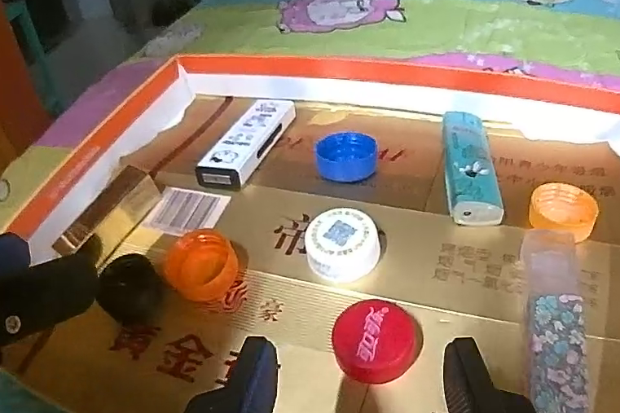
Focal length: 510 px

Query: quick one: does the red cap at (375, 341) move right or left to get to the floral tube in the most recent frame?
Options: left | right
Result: right
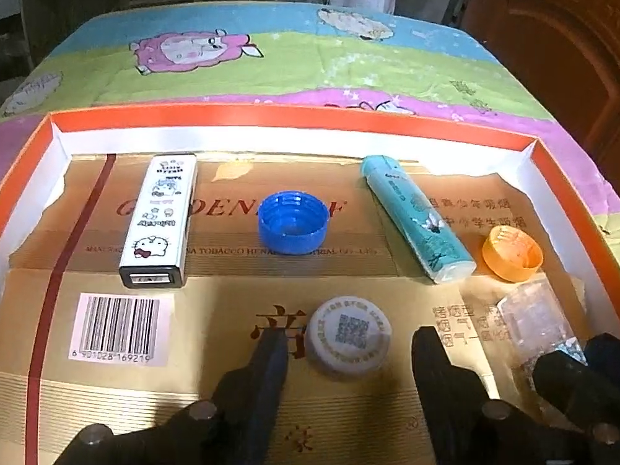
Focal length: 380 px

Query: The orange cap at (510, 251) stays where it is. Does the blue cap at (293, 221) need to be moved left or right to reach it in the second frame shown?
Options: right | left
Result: right
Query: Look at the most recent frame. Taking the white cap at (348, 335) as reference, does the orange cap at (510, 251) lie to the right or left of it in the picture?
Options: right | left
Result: right
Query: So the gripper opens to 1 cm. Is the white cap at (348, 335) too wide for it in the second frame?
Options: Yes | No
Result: Yes
